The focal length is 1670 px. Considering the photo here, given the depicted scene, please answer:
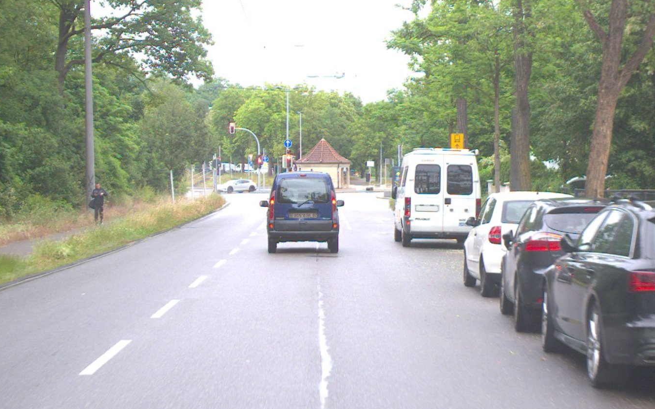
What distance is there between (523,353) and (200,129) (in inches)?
2105

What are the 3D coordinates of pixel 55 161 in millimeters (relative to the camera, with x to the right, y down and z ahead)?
(-11573, -1803, 71108)

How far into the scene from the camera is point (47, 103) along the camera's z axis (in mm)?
76044

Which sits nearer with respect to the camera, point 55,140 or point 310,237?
point 310,237

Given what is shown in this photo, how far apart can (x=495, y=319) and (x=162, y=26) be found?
5956 centimetres

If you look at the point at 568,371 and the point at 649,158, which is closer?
the point at 568,371

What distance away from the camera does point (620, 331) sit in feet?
39.7

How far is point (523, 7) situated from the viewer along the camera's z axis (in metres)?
41.3

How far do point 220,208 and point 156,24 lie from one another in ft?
29.6

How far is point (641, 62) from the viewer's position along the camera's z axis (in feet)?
113

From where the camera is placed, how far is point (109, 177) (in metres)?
75.8

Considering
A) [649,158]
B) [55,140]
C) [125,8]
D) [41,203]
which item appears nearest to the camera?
[649,158]

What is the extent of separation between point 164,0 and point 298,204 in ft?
135

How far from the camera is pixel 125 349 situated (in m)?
15.5

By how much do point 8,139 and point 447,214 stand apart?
25225 mm

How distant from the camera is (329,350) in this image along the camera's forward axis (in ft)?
51.1

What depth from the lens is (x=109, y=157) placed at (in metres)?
75.8

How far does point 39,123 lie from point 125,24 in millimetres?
15378

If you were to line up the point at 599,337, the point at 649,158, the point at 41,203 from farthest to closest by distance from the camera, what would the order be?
the point at 41,203 > the point at 649,158 > the point at 599,337

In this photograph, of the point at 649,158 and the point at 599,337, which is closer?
the point at 599,337

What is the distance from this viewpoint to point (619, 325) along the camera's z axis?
39.9 ft

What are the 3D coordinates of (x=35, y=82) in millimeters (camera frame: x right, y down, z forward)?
(-12915, -5371, 73924)

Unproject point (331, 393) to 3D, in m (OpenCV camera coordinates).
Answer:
(0.03, 1.37, 12.16)
